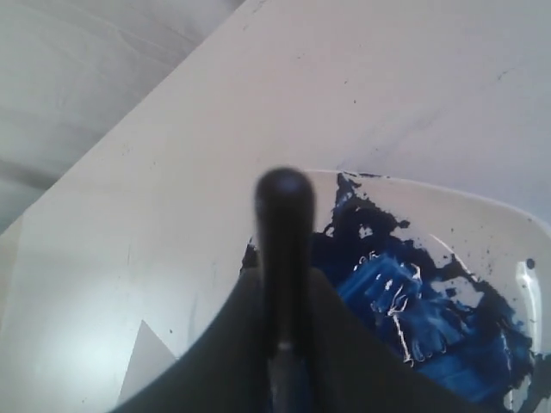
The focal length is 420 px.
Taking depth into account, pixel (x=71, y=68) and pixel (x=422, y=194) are 29.5 inches apart.
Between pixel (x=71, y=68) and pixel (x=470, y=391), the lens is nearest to pixel (x=470, y=391).
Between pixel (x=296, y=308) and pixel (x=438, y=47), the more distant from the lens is pixel (x=438, y=47).
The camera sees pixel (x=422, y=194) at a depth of 10.3 inches.
